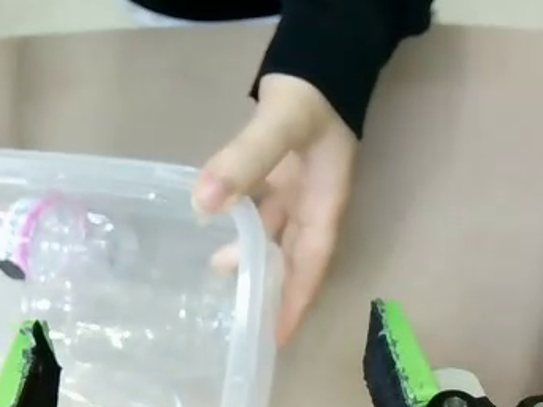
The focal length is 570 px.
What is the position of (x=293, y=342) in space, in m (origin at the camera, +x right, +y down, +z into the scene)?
(0.016, 0.095, 0.386)

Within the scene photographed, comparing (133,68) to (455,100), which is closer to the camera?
(455,100)

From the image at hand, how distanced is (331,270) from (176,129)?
0.16m

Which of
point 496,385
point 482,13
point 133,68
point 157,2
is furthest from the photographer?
point 482,13

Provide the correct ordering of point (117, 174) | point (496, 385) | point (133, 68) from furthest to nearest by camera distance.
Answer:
1. point (133, 68)
2. point (496, 385)
3. point (117, 174)

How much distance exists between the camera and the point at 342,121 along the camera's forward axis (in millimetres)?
298

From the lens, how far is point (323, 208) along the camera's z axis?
0.994 ft

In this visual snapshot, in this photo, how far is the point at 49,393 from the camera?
12.8 centimetres

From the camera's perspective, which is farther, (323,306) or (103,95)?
(103,95)

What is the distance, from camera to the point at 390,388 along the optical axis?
0.12 meters

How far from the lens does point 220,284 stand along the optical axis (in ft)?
1.25

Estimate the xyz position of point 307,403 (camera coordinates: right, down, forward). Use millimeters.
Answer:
(27, 135, 374)

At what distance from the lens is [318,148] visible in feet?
0.97

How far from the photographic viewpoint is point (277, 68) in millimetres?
290

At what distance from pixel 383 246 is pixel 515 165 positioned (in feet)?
0.34

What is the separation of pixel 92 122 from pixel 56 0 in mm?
1408

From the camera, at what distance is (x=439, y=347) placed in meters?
0.36

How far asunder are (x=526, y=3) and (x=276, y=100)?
120.4cm

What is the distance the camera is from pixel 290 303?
0.31 meters

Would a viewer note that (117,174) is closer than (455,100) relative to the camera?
Yes

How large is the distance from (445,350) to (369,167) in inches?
5.25

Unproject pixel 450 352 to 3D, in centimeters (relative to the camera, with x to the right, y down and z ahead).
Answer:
(11.8, 9.6, 35.4)

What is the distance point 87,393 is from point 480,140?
0.34 m
